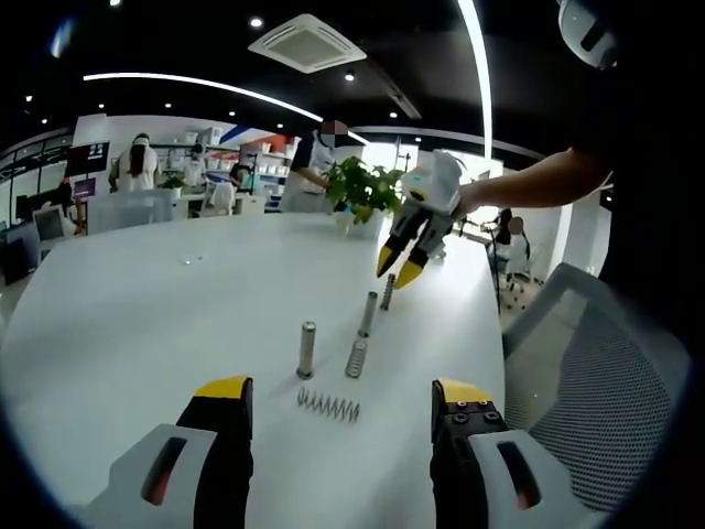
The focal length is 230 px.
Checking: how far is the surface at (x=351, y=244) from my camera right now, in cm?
I'd estimate 78.8 centimeters.
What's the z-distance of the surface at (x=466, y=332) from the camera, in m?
Somewhere near 0.324 meters.
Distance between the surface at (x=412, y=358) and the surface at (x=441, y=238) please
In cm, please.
Just about 16.8 centimeters.
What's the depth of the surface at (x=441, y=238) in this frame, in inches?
That's 12.0 inches.
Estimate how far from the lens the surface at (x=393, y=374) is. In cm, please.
22.5 centimeters.
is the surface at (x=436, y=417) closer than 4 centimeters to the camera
no
